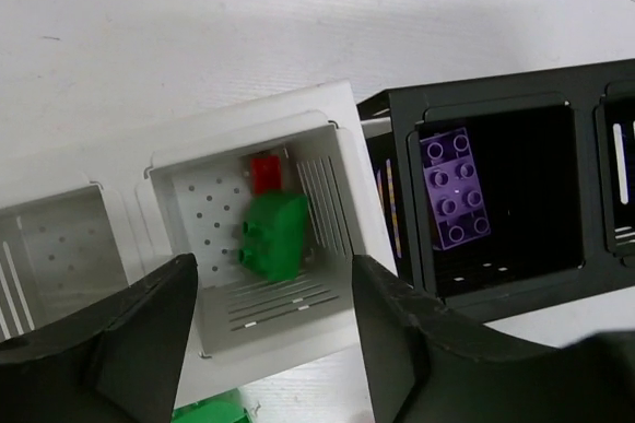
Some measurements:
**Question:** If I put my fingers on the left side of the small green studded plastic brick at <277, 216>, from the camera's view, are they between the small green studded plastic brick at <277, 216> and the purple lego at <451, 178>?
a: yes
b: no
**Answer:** b

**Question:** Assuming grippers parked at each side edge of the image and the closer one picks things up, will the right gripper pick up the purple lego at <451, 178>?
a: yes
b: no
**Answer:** a

